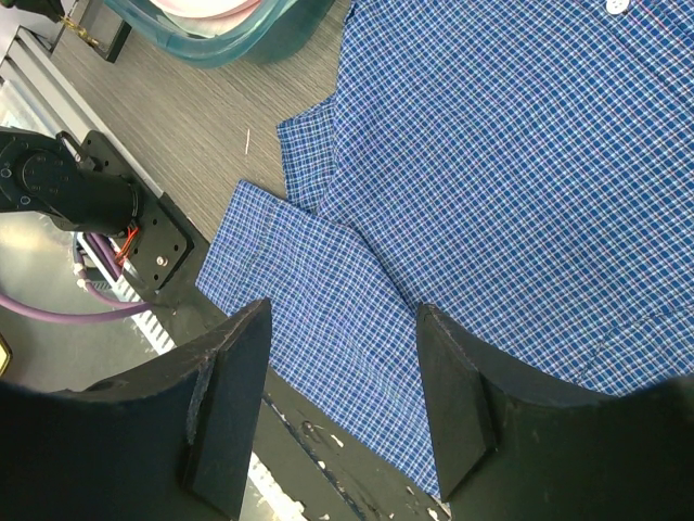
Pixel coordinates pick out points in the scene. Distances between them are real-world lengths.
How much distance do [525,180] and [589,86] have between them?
0.241 feet

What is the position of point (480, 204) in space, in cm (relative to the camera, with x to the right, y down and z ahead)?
(9.8, -4.1, 31.3)

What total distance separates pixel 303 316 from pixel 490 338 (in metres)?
0.154

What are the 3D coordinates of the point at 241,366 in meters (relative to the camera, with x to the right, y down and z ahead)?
(-0.028, 0.027, 0.109)

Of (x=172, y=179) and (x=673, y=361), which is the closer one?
(x=673, y=361)

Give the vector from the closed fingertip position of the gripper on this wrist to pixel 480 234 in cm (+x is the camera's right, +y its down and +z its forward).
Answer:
(10.0, -3.6, 16.4)

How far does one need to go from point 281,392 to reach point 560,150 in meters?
0.298

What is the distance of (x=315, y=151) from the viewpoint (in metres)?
0.368

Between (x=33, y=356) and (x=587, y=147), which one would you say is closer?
(x=587, y=147)

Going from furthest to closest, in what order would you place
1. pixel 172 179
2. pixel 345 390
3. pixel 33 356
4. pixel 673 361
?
pixel 33 356 → pixel 172 179 → pixel 345 390 → pixel 673 361

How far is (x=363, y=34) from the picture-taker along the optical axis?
1.081 feet

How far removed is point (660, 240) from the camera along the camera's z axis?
0.878ft

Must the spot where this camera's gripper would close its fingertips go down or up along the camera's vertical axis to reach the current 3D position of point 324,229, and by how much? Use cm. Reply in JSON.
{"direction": "up", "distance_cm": 4.3}

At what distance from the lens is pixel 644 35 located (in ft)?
0.896

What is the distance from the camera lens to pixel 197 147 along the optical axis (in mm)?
425

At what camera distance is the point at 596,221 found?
28.3 centimetres

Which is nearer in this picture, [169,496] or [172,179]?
[169,496]

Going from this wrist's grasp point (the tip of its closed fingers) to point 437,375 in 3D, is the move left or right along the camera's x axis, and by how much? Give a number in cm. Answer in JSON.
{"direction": "right", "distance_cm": 2.6}

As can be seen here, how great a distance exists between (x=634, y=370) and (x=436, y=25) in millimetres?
283

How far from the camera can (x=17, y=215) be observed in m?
0.541

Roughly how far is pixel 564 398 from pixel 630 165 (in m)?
0.273

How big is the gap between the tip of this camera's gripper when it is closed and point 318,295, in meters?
0.209

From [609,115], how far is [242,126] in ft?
0.994

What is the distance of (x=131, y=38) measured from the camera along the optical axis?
0.465 meters

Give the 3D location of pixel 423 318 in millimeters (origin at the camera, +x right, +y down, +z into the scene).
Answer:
(23, 18, 132)

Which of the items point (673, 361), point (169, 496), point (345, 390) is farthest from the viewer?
point (345, 390)

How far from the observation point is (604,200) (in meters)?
0.281
